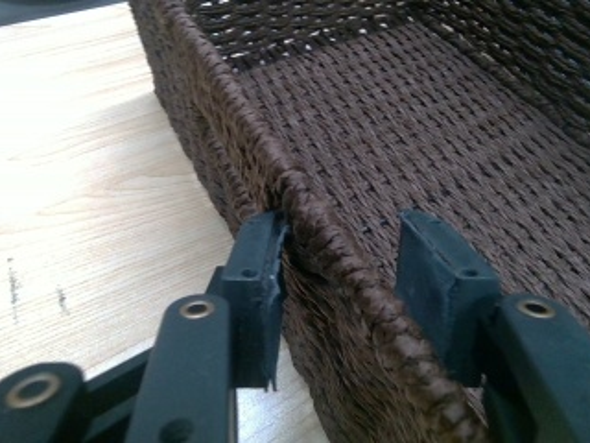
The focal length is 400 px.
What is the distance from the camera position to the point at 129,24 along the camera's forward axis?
0.371 m

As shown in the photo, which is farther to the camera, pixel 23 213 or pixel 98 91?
pixel 98 91

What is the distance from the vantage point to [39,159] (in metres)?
0.261

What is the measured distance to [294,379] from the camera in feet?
0.589

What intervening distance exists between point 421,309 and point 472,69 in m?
0.291

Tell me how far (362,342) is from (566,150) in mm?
258

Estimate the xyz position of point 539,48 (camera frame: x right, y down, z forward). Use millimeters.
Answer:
(177, -125, 285)

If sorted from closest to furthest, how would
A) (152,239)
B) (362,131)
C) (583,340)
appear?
(583,340) → (152,239) → (362,131)

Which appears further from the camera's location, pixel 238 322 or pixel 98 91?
pixel 98 91

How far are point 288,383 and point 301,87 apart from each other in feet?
0.676

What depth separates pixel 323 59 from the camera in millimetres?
317

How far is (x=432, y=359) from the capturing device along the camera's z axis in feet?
0.222

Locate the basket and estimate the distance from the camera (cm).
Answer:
(240,137), 12.4 cm

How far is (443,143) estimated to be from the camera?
26.5 centimetres

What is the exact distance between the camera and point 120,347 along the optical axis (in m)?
0.187

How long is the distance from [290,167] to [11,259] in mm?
195

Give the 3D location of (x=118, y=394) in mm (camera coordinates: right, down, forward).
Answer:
(-29, 29, 66)

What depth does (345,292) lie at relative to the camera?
8.0 centimetres
